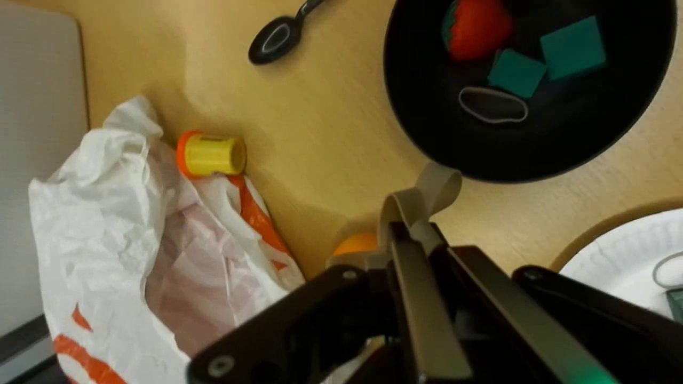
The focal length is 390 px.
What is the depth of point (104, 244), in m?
0.387
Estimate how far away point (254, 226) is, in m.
0.415
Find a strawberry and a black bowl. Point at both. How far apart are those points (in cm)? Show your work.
Strawberry: at (479, 29), depth ~ 27.8 cm
Black bowl: at (539, 154), depth ~ 29.1 cm
Difference across the image ~ 10.1 cm
Depth difference = 29.1 - 27.8 = 1.3 cm
Distance = sqrt(difference across the image**2 + depth difference**2) = sqrt(10.1**2 + 1.3**2) = 10.2 cm
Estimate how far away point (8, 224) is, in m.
0.423
